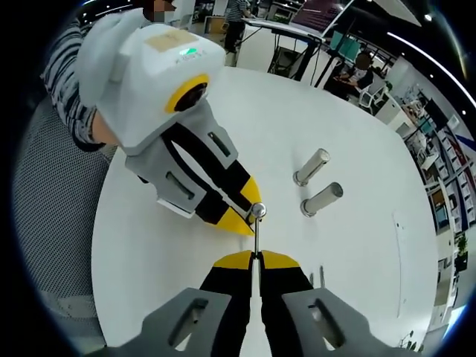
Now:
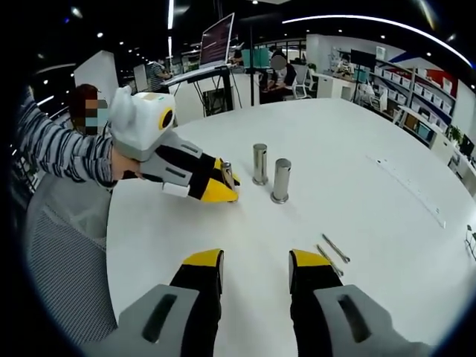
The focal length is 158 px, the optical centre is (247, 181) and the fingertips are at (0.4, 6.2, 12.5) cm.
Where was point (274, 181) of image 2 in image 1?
[315, 194]
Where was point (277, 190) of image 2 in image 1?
[312, 203]
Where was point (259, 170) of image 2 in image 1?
[308, 172]
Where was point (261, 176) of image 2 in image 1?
[305, 178]
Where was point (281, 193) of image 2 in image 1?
[313, 208]
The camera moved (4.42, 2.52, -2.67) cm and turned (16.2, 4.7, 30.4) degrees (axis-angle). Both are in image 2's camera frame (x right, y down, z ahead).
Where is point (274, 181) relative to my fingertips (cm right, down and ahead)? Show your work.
Same point in image 1: (315, 194)
Lens distortion: too large to triangulate
Depth ≈ 20.9 cm
Right of the camera = (x - centre x) × depth / focal length = (274 - 247) × 20.9 / 158 = 3.6 cm
Down from the camera = (y - centre y) × depth / focal length = (181 - 181) × 20.9 / 158 = 0.0 cm
From the fingertips = (right, down, depth) - fingertips = (3.6, 0.0, 20.9) - (0.4, 6.2, 12.5) = (3.2, -6.2, 8.4) cm
If I closed now, would that point be between the fingertips? no
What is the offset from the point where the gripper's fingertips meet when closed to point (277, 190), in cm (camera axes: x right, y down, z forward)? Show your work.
Same point in image 1: (312, 203)
Lens distortion: too large to triangulate
Depth ≈ 21.0 cm
Right of the camera = (x - centre x) × depth / focal length = (277 - 247) × 21.0 / 158 = 4.0 cm
Down from the camera = (y - centre y) × depth / focal length = (190 - 181) × 21.0 / 158 = 1.2 cm
From the fingertips = (right, down, depth) - fingertips = (4.0, 1.2, 21.0) - (0.4, 6.2, 12.5) = (3.6, -5.0, 8.5) cm
If I closed now, would that point be between the fingertips? no
